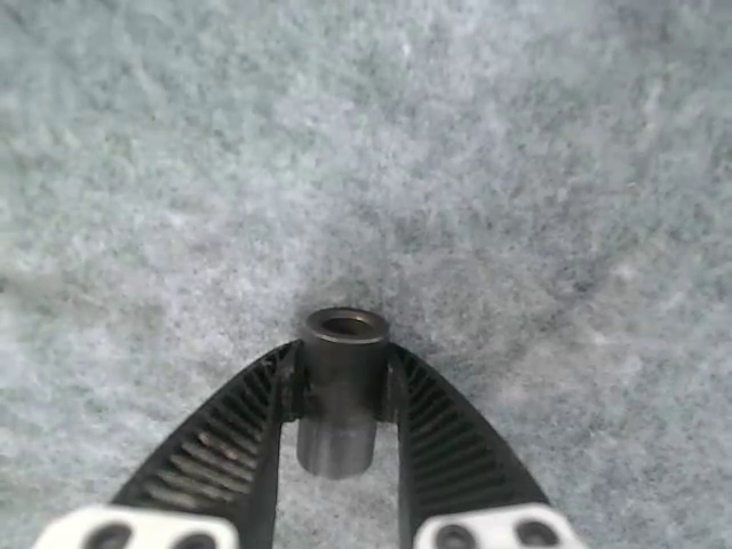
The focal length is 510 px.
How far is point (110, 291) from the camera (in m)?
0.116
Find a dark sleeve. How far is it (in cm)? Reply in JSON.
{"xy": [339, 411], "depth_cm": 11.0}
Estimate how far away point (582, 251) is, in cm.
11.3
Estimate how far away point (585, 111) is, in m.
0.104
